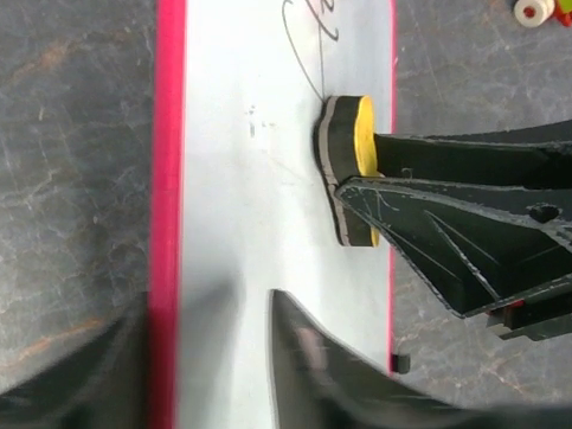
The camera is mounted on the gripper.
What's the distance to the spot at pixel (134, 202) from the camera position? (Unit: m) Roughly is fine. 0.32
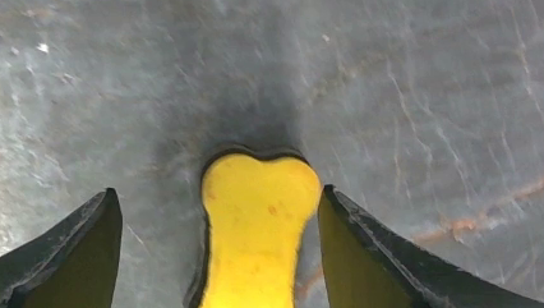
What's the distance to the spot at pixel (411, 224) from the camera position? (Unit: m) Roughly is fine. 0.21
